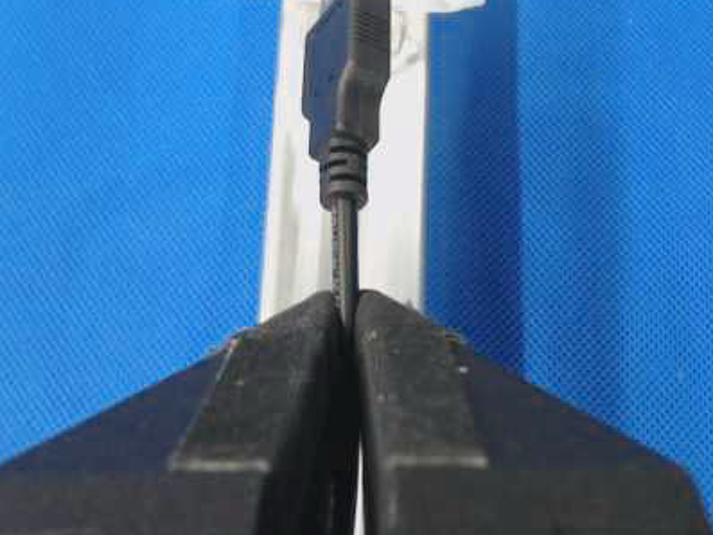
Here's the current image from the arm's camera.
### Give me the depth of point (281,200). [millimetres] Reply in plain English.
Estimated at 214mm.

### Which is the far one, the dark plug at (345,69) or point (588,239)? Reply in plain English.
point (588,239)

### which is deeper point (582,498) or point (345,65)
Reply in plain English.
Point (345,65).

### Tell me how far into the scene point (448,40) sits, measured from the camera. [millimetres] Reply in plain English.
Roughly 263mm.

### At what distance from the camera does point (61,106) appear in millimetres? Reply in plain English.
Somewhere near 253mm.

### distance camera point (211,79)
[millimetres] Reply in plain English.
257mm or so.

